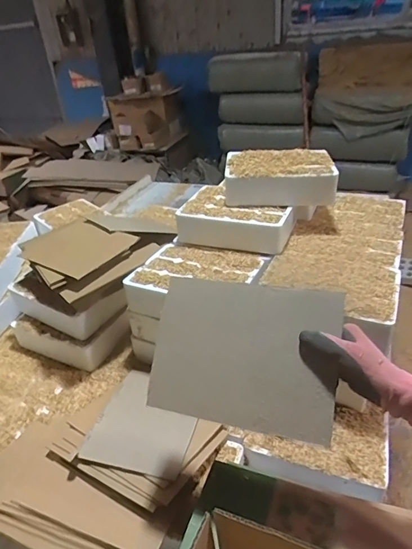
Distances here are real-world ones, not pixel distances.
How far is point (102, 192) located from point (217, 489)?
2.395 meters

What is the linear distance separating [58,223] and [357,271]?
898 millimetres

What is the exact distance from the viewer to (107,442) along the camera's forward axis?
2.196ft

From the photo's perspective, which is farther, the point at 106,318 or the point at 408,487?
the point at 408,487

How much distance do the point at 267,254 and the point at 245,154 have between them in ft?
0.821

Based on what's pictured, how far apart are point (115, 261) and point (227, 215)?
257 millimetres

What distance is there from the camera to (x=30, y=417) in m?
0.796

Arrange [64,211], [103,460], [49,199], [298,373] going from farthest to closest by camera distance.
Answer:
[49,199], [64,211], [103,460], [298,373]

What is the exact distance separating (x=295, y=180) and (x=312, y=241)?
136mm

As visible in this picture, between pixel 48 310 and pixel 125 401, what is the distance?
0.939ft

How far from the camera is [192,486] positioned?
0.650m

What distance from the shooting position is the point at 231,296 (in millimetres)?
510

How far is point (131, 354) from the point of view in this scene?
0.899m

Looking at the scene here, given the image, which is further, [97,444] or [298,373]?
[97,444]

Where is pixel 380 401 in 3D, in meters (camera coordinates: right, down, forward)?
(0.191, 0.139, 0.438)

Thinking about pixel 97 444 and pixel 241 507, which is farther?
pixel 97 444

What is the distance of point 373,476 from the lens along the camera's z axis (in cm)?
64.7

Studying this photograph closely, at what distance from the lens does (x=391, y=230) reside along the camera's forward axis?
0.904m

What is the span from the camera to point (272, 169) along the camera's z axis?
0.847 metres

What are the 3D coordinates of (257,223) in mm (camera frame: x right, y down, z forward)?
(106, -106, 818)

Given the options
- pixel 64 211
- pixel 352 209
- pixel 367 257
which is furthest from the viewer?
pixel 64 211

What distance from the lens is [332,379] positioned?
0.454 m

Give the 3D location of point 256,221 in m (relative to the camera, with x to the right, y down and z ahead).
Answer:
(0.105, -0.110, 0.823)
